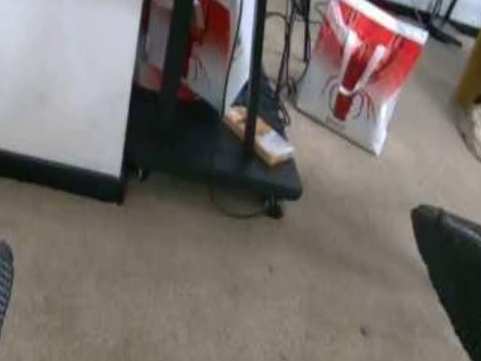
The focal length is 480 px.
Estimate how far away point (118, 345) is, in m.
0.793
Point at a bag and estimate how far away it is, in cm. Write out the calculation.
Pixel: (366, 55)
Opposite edges: (313, 52), (400, 88)
Size in the image = sqrt((400 - 313)^2 + (88 - 52)^2) = 94 px
Actual size ≈ 26.8 cm
Distance from the camera = focal length * actual size / size in the image = 480 * 26.8 / 94 = 136.9 cm
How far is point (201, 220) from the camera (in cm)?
106.9
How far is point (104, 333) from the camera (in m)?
0.802
